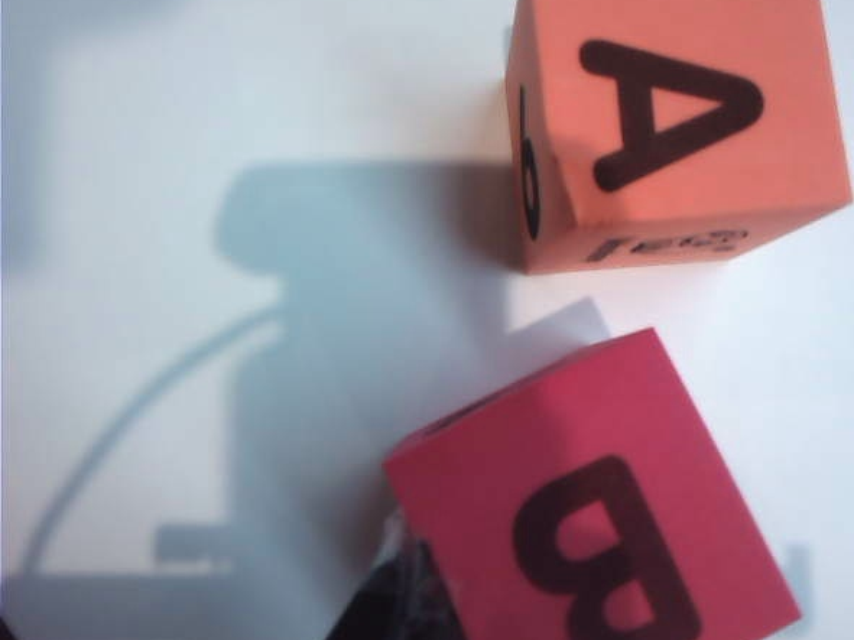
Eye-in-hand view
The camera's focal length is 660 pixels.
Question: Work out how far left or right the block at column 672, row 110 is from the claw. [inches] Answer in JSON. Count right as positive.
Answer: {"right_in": 1.6}

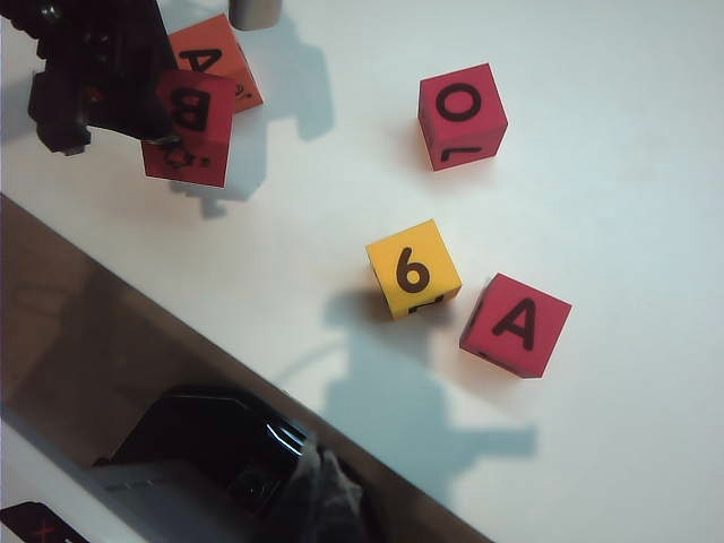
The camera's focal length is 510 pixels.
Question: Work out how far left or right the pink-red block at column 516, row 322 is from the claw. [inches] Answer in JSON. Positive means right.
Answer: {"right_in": 3.9}

